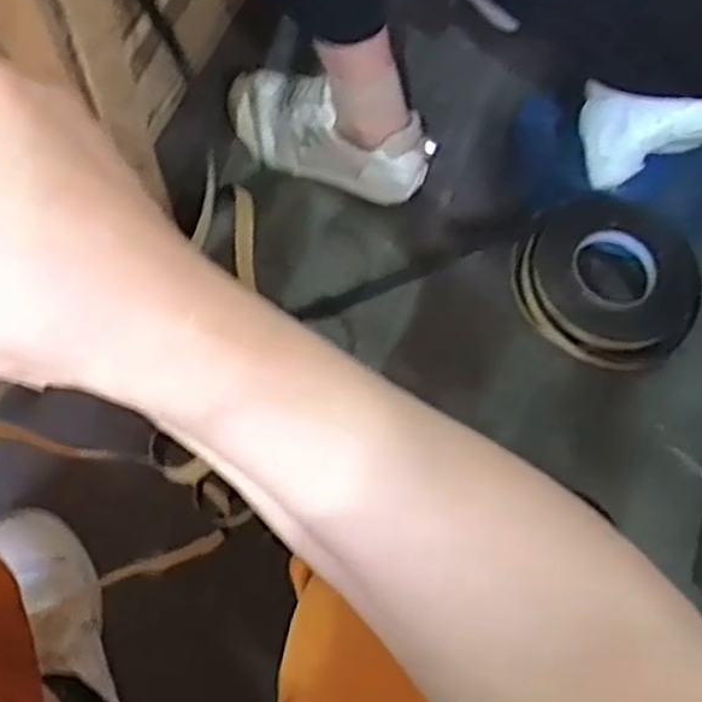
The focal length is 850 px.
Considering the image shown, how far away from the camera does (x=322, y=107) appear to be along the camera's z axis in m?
0.806

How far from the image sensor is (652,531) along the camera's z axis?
29.64 inches

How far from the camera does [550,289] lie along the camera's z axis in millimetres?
807

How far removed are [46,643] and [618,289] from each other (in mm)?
579

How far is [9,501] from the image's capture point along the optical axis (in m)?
0.727

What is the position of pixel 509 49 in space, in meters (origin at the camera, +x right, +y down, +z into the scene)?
(0.171, -0.323, 0.910)

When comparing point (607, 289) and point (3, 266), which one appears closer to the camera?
point (3, 266)

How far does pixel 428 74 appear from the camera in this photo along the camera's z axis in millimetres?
952

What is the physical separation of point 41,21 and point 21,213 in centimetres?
36.7

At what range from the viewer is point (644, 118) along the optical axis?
0.595 meters

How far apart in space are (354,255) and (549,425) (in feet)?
0.807

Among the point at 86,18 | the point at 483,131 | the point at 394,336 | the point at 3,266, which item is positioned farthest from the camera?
the point at 483,131

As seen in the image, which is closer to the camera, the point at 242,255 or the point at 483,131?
the point at 242,255

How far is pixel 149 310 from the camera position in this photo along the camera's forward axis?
184 mm

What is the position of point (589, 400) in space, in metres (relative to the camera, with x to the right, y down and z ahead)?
(0.223, 0.046, 0.799)

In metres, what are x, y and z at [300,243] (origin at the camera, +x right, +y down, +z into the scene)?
(-0.049, -0.105, 0.832)

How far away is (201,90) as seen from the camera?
88.7cm

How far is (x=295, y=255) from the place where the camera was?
0.827 metres

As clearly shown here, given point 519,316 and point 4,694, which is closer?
point 4,694

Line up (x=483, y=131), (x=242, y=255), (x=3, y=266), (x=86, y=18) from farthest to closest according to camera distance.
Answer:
1. (x=483, y=131)
2. (x=242, y=255)
3. (x=86, y=18)
4. (x=3, y=266)

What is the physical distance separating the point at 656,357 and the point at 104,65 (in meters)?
0.539

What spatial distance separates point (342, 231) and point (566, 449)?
0.980 ft

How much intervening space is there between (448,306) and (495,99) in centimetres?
24.3
